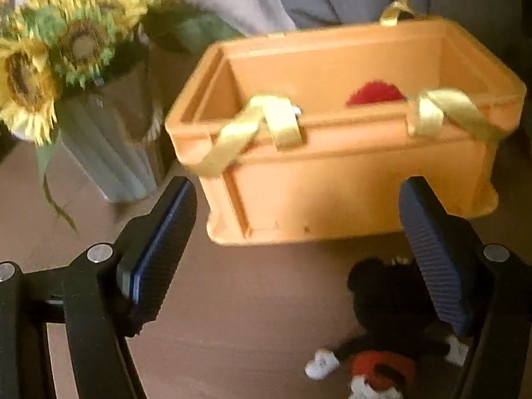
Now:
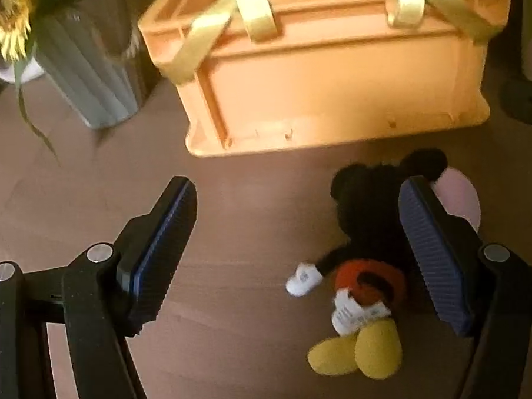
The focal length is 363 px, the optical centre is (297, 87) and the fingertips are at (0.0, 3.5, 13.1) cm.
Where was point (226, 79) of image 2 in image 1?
[250, 178]
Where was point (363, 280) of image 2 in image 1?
[378, 370]
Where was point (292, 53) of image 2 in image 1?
[315, 160]
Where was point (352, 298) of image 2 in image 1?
[368, 384]
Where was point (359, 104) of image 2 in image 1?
[377, 202]
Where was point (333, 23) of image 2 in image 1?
[355, 133]
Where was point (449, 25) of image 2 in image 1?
[465, 132]
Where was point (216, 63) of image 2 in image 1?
[241, 165]
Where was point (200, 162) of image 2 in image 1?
[221, 249]
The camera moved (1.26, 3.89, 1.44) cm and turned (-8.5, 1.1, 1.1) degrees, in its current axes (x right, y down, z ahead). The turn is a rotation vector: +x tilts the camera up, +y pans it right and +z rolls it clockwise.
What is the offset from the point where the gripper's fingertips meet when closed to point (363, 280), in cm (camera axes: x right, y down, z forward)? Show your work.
Match in image 1: (378, 370)
Lens distortion: too large to triangulate
Depth ~ 17.6 cm
Right of the camera ~ 3.6 cm
Down from the camera ~ 10.5 cm
Offset = (right, down, depth) - fingertips = (3.6, 10.5, 17.6) - (0.0, 3.5, 13.1) = (3.6, 7.0, 4.5) cm
Would closing now pinch that exact spot? no
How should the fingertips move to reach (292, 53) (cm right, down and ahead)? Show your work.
Match in image 1: (315, 160)
Lens distortion: small
With the camera's turn undone = (315, 160) rotated by (8.5, -1.1, -1.1) degrees = (309, 105)
Disparity in y = 105 - 53 = 52 px
Pixels from centre = 105 - 87 = 18 px
Depth = (focal length * move down - pixels from centre * move ahead) / disparity = (363 * 3.89 - 18 * 1.44) / 52 = (1412.07 - 25.92) / 52 = 1386.15 / 52 = 26.7 cm
Right of the camera = (x - centre x) * depth / focal length = (292 - 297) * 26.7 / 363 = -0.4 cm
Down from the camera = (y - centre y) * depth / focal length = (53 - 87) * 26.7 / 363 = -2.5 cm
Offset = (right, down, depth) - fingertips = (-0.4, -2.5, 26.7) - (0.0, 3.5, 13.1) = (-0.4, -6.0, 13.6) cm
Would closing now pinch that exact spot? no
